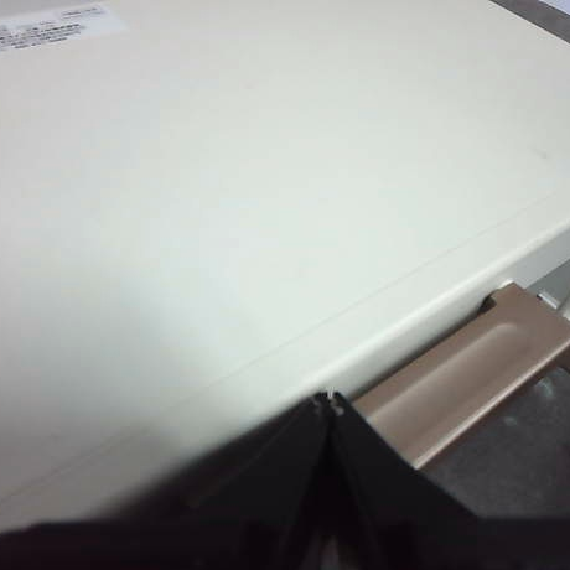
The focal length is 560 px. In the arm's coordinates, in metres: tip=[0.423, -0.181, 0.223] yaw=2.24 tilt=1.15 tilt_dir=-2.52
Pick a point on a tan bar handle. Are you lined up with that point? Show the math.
Tan bar handle: pixel (480, 372)
Going straight down, the gripper lands at: (329, 448)
Error right in the image ~ 0.045 m
Error up in the image ~ 0.032 m
Image right, in the arm's axes = (cos(yaw), sin(yaw)) = (cos(2.24), sin(2.24)) = (-0.620, 0.784)
Image up, in the arm's axes = (-sin(yaw), cos(yaw)) = (-0.784, -0.620)
Move = error right * image right + error up * image up = 0.045 * (-0.620, 0.784) + 0.032 * (-0.784, -0.620) = (-0.053, 0.015) m
Target = tip + move = (0.423, -0.181) + (-0.053, 0.015) = (0.370, -0.166) m
Length of the move = sqrt((-0.053)**2 + 0.015**2) = 0.055 m
Lined up (within 0.02 m)? 0.055 >= 0.02, so no
